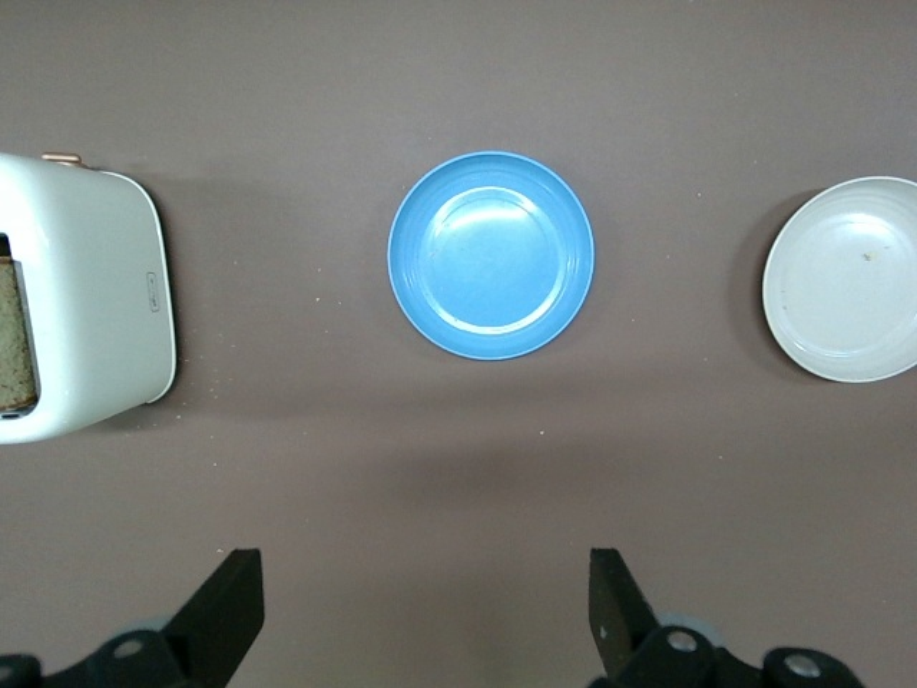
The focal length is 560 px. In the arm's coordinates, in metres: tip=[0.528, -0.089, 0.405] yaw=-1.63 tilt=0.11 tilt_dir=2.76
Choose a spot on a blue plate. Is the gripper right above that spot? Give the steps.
Blue plate: pixel (492, 254)
Where the gripper would land: (466, 336)
Error right in the image ≈ 0.026 m
Error up in the image ≈ 0.081 m
Image right, in the arm's axes = (cos(yaw), sin(yaw)) = (cos(-1.63), sin(-1.63)) = (-0.059, -0.998)
Image up, in the arm's axes = (-sin(yaw), cos(yaw)) = (0.998, -0.059)
Move = error right × image right + error up × image up = 0.026 × (-0.059, -0.998) + 0.081 × (0.998, -0.059) = (0.079, -0.031) m
Goal = tip + move = (0.528, -0.089) + (0.079, -0.031) = (0.607, -0.120) m
Distance to move = √(0.079² + (-0.031)²) = 0.085 m
Lined up (within 0.02 m)? 0.085 ≥ 0.02, so no
